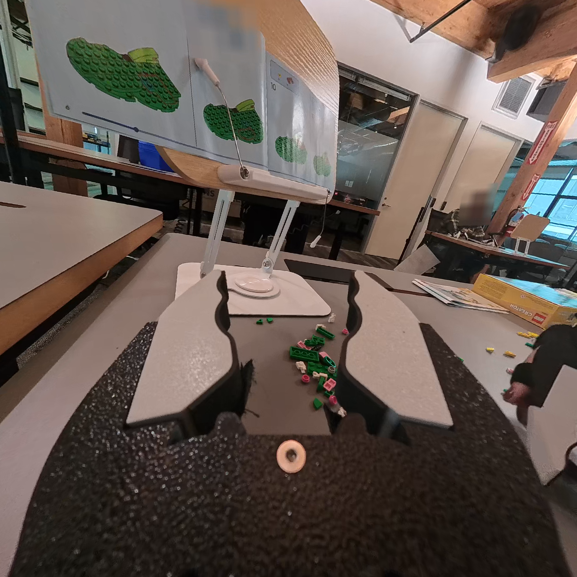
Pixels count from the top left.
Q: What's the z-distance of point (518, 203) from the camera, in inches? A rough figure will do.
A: 121
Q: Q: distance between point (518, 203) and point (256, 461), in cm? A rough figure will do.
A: 435
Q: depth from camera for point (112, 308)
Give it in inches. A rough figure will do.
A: 10
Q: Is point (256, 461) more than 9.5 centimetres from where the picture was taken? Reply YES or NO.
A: NO
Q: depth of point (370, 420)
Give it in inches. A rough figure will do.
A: 3
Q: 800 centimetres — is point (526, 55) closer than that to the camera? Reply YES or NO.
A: YES
